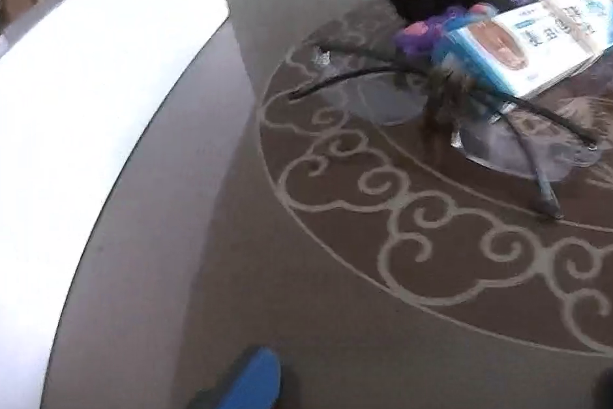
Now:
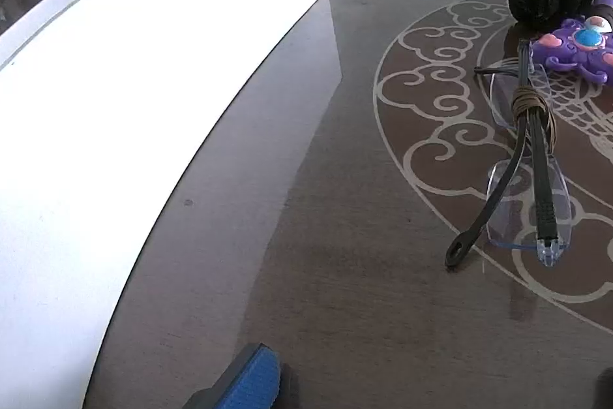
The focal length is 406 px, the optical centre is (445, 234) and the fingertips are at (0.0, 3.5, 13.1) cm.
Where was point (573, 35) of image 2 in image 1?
[441, 25]
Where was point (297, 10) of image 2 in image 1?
[198, 42]
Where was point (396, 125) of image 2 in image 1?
[277, 146]
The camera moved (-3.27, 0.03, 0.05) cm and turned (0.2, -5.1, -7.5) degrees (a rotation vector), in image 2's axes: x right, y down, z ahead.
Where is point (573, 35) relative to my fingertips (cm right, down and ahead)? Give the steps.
In image 1: (441, 25)
Lens distortion: too large to triangulate
Depth ~ 19.3 cm
Right of the camera ~ 6.9 cm
Down from the camera ~ -10.8 cm
Offset = (right, down, depth) - fingertips = (6.9, -10.8, 19.3) - (0.0, 3.5, 13.1) = (6.9, -14.3, 6.2) cm
Would the fingertips close on that exact spot? no
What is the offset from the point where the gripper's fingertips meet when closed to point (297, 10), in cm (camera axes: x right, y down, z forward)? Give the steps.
In image 1: (198, 42)
Lens distortion: too large to triangulate
Depth ~ 24.9 cm
Right of the camera ~ -10.9 cm
Down from the camera ~ -16.4 cm
Offset = (right, down, depth) - fingertips = (-10.9, -16.4, 24.9) - (0.0, 3.5, 13.1) = (-10.9, -19.9, 11.8) cm
Would the fingertips close on that exact spot? no
